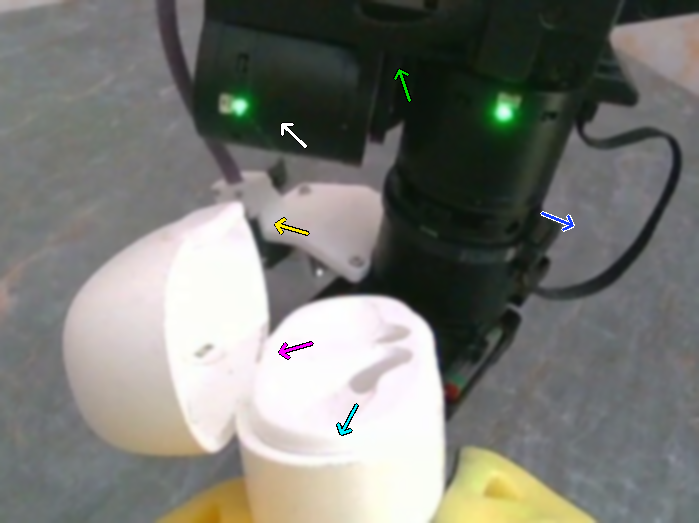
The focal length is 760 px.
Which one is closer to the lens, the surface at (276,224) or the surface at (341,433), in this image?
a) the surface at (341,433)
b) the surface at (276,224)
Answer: a)
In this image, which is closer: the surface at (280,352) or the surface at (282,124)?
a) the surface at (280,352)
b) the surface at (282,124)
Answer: a)
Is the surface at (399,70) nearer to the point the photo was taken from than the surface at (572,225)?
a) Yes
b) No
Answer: a)
